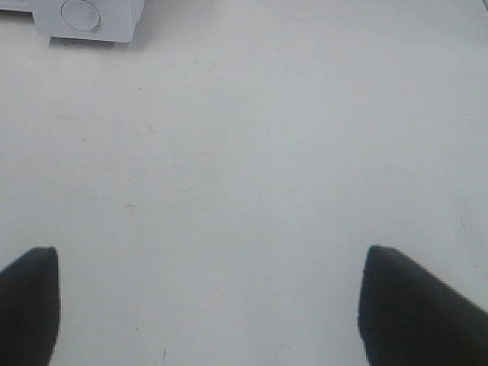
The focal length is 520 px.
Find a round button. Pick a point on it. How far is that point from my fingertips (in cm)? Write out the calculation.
Where the fingertips would meet: pixel (213, 284), depth ≈ 12.0 cm
Round button: pixel (80, 15), depth ≈ 49.4 cm
Ahead = object depth - fingertip depth = 49.4 - 12.0 = 37.4 cm
Right of the fingertips ≈ -12.4 cm
Down from the fingertips ≈ -15.6 cm
Straight-line distance = √(ahead² + right² + down²) = √(37.4² + (-12.4)² + (-15.6)²) = 42.4 cm
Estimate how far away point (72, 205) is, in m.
0.41
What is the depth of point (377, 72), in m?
0.53
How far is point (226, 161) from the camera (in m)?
0.45
